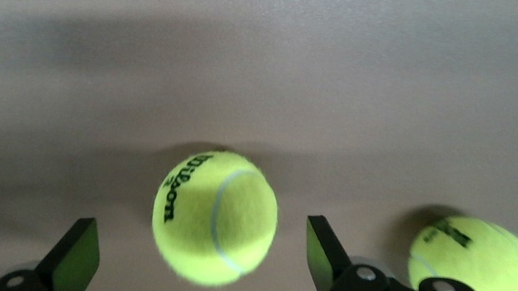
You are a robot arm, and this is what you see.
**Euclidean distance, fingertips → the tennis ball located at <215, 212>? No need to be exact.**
0.01 meters

